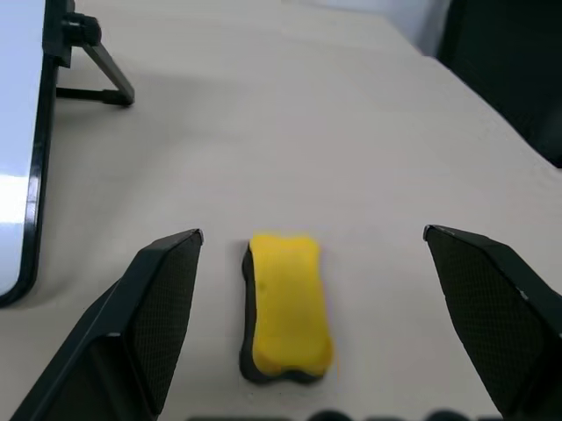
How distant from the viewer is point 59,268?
0.153 metres

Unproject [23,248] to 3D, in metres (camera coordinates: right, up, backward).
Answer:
(-0.103, -0.016, -0.139)

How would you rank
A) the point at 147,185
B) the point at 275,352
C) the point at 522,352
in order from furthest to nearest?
the point at 147,185 > the point at 275,352 > the point at 522,352

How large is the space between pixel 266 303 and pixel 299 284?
1.8 centimetres

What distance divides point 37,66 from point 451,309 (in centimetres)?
19.0

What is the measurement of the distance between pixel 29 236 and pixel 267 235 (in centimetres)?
10.2

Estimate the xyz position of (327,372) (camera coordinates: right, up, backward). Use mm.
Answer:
(21, -68, -145)

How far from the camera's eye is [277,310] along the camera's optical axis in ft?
0.485

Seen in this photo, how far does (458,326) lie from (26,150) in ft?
0.566

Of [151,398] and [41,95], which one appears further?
[41,95]

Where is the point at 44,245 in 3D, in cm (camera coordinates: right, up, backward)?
(-10.8, -1.6, -15.9)

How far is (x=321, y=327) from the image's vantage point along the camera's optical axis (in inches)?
5.77

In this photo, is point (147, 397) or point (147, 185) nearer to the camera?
point (147, 397)

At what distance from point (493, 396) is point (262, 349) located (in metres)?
0.084

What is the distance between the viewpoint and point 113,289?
0.218 feet

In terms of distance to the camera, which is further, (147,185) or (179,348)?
(147,185)

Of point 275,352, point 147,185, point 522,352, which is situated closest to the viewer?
point 522,352

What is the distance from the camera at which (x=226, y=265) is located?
17.3cm

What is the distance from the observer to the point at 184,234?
9.8cm

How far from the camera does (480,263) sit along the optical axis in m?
0.076

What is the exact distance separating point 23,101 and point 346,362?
0.596 ft

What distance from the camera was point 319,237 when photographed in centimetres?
19.3

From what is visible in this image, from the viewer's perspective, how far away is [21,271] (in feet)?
0.451
